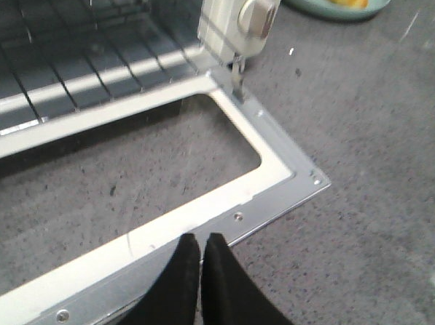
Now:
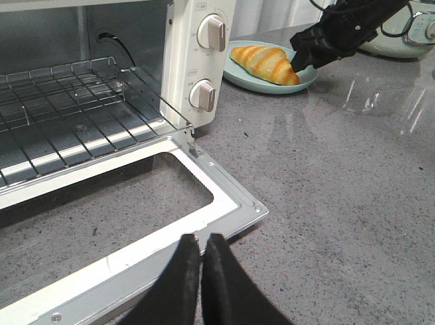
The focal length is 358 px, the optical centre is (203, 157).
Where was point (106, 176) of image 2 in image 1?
[127, 120]
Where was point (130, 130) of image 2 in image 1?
[159, 58]
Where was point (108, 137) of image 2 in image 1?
[131, 66]
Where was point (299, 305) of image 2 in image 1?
[356, 304]
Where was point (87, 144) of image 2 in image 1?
[103, 75]
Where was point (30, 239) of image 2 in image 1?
[34, 196]
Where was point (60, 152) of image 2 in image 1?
[68, 85]
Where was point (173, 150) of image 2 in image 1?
[212, 91]
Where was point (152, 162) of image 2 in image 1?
[182, 103]
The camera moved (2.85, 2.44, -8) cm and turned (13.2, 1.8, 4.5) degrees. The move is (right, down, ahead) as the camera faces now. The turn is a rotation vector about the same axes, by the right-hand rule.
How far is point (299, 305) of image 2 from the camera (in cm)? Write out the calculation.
In image 1: (356, 304)
Lens distortion: small
Corrected for the turn = (356, 304) rotated by (-13.2, -1.8, -4.5) degrees = (377, 395)
Shift in y = 395 − 305 = 90 px
Pixels from centre = 395 − 157 = 238 px
Depth = (focal length × move down − pixels from centre × move ahead) ÷ shift = (358 × 2.44 − 238 × (-8)) ÷ 90 = (873.52 − (-1904)) ÷ 90 = 2777.52 ÷ 90 = 30.9 cm
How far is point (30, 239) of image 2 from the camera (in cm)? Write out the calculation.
In image 1: (34, 196)
Lens distortion: small
Corrected for the turn = (34, 196) rotated by (-13.2, -1.8, -4.5) degrees = (17, 300)
Shift in y = 300 − 239 = 61 px
Pixels from centre = 300 − 157 = 143 px
Depth = (focal length × move down − pixels from centre × move ahead) ÷ shift = (358 × 2.44 − 143 × (-8)) ÷ 61 = (873.52 − (-1144)) ÷ 61 = 2017.52 ÷ 61 = 33.1 cm
